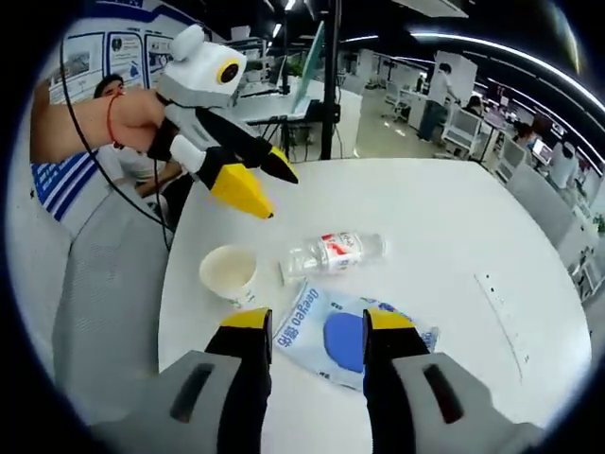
distance from camera to the surface at (316, 375)?
a) 37.2 cm b) 19.0 cm c) 72.5 cm d) 141.6 cm
=> b
What distance separates the surface at (301, 340) from the camera?
a) 22.1 cm b) 100.8 cm c) 47.2 cm d) 215.3 cm
=> a
Compared with the surface at (396, 140), is the surface at (315, 357) farther from the camera?
a) No b) Yes
=> a
Which of these two is further from the camera: the surface at (164, 123), the surface at (473, 298)?
a) the surface at (473, 298) b) the surface at (164, 123)
=> a
Any idea how far the surface at (473, 298) is from the surface at (301, 340)?
a) 14.8 cm b) 62.6 cm c) 30.5 cm
=> c
Between the surface at (337, 387) and the surface at (396, 140), how far is it?
a) 331.5 cm b) 524.7 cm
=> a
Depth estimate for the surface at (337, 387), please.
a) 82.1 cm b) 38.2 cm c) 17.8 cm
=> c
